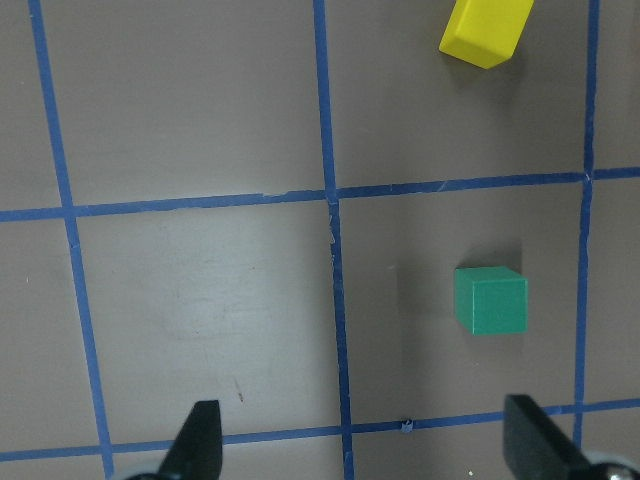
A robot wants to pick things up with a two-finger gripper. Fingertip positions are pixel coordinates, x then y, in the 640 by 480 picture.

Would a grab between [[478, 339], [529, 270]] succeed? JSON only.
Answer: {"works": true}

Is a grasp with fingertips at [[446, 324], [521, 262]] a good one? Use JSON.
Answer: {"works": true}

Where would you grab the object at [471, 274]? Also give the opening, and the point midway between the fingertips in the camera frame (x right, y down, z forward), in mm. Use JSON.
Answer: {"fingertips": [[476, 339], [499, 251]], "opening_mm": 87, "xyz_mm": [152, 53, 431]}

